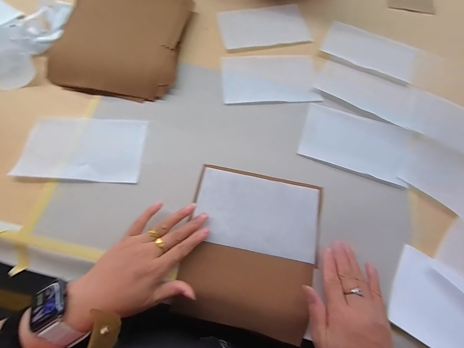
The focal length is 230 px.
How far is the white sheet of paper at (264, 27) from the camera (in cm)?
48.4
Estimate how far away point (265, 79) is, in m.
0.437
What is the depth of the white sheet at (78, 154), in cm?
36.8
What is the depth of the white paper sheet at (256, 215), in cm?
34.5
